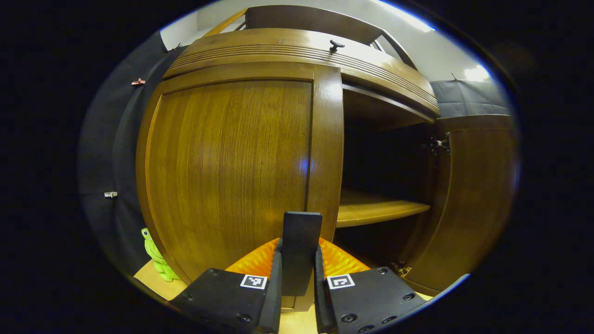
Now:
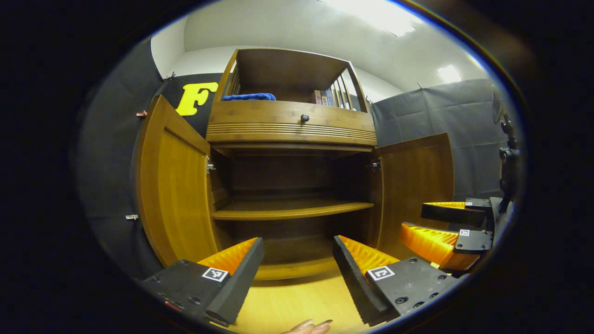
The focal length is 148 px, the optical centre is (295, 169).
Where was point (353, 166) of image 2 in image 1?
[398, 147]
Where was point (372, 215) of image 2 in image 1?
[418, 227]
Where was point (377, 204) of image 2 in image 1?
[435, 207]
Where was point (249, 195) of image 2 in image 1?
hidden
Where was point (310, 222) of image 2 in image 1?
hidden
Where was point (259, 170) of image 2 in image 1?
hidden
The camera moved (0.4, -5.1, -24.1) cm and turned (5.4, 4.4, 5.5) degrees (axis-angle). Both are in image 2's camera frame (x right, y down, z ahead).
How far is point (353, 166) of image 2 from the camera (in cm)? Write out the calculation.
In image 1: (398, 147)
Lens distortion: too large to triangulate
Estimated depth ≈ 62.2 cm
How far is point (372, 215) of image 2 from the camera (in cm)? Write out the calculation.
In image 1: (418, 227)
Lens distortion: too large to triangulate
Estimated depth ≈ 48.4 cm
